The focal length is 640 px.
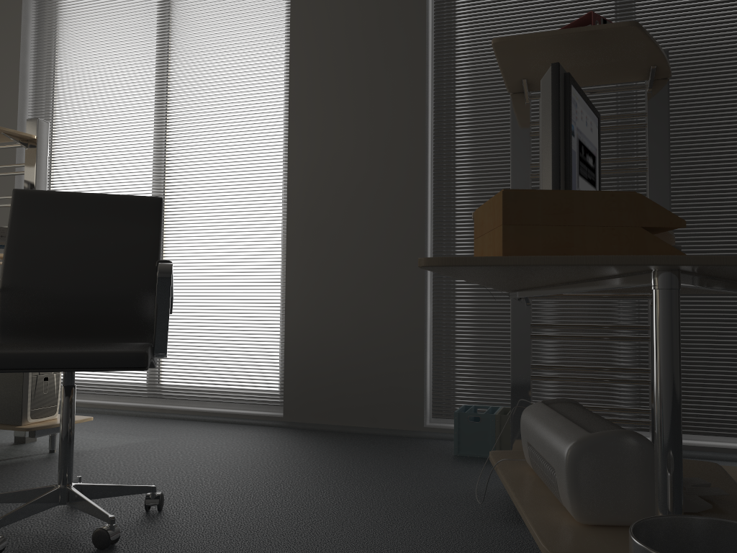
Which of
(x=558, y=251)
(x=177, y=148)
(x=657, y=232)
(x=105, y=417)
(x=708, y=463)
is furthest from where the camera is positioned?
(x=177, y=148)

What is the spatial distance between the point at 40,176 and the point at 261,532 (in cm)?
219

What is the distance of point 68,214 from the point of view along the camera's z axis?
2171 millimetres

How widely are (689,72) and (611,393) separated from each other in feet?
5.17

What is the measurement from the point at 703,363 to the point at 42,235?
2.81 meters

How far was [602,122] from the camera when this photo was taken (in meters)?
3.16

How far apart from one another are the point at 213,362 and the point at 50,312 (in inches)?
74.6

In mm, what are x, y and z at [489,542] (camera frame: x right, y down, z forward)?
(340, 746, 1789)

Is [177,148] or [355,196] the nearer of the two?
[355,196]

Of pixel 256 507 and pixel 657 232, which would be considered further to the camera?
pixel 256 507

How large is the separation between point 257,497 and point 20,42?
3.71 m

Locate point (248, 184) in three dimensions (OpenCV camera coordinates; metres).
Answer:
(-0.71, -0.54, 3.79)

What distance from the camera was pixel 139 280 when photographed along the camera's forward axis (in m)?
2.15

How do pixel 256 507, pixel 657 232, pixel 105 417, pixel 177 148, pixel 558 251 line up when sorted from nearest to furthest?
pixel 558 251
pixel 657 232
pixel 256 507
pixel 105 417
pixel 177 148

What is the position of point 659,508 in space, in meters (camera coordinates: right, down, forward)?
(0.46, 0.37, 1.01)

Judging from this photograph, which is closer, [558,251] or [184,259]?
[558,251]

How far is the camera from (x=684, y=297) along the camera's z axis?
3.00 m

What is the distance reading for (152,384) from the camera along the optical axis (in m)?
3.89

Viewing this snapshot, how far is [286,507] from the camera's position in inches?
82.3

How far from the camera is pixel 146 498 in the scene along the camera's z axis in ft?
6.62

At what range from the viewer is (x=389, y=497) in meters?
2.21

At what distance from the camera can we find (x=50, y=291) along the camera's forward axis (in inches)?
81.2

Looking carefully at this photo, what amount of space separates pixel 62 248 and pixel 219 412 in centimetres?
180
